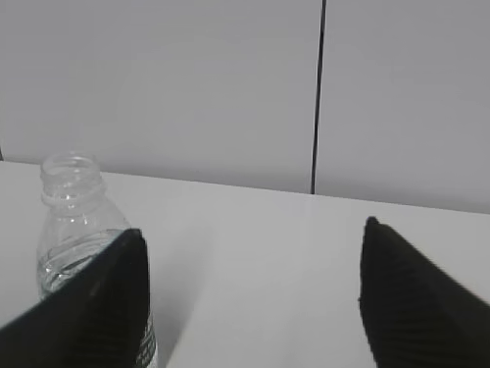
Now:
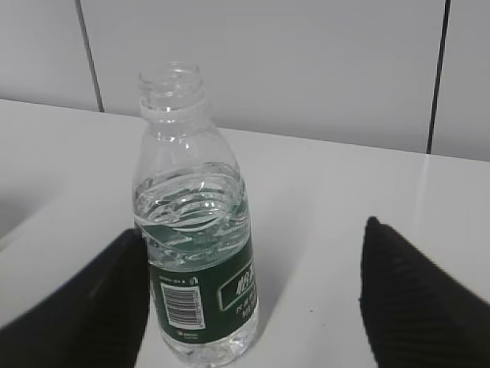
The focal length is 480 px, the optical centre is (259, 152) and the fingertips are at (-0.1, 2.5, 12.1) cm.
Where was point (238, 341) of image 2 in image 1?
out of view
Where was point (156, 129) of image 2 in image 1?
[57, 213]
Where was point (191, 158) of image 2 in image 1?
[90, 230]
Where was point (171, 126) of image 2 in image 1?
[70, 209]
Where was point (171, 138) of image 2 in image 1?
[72, 219]
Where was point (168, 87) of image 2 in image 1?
[68, 179]
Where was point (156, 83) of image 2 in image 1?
[57, 176]
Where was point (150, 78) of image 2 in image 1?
[51, 171]
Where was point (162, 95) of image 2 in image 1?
[62, 186]
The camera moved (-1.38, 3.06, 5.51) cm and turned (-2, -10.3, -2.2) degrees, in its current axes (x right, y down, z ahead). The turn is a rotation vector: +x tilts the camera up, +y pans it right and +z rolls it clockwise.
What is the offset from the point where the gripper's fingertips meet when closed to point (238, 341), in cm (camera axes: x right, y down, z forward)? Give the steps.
Same point in image 1: out of view, so can't triangulate
Depth by eye ≈ 27.7 cm
Right of the camera = (x − centre x) × depth / focal length = (238 − 259) × 27.7 / 480 = -1.2 cm
Down from the camera = (y − centre y) × depth / focal length = (341 − 152) × 27.7 / 480 = 10.9 cm
Offset = (right, down, depth) − fingertips = (-1.2, 10.9, 27.7) − (-0.1, 2.5, 12.1) = (-1.1, 8.4, 15.6) cm
Would closing now pinch that exact spot? no
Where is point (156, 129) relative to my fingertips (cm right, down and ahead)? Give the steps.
Same point in image 1: (57, 213)
Lens distortion: small
Corrected for the turn = (57, 213) rotated by (2, 10.3, 2.2) degrees = (151, 187)
Disparity in y = 187 − 129 = 58 px
Pixels from centre = 187 − 152 = 35 px
Depth = (focal length × move down − pixels from centre × move ahead) / disparity = (480 × 3.06 − 35 × 5.51) / 58 = (1468.8 − 192.85) / 58 = 1275.95 / 58 = 22.0 cm
Right of the camera = (x − centre x) × depth / focal length = (156 − 259) × 22.0 / 480 = -4.7 cm
Down from the camera = (y − centre y) × depth / focal length = (129 − 152) × 22.0 / 480 = -1.1 cm
Offset = (right, down, depth) − fingertips = (-4.7, -1.1, 22.0) − (-0.1, 2.5, 12.1) = (-4.6, -3.6, 9.9) cm
Would closing now pinch that exact spot? no
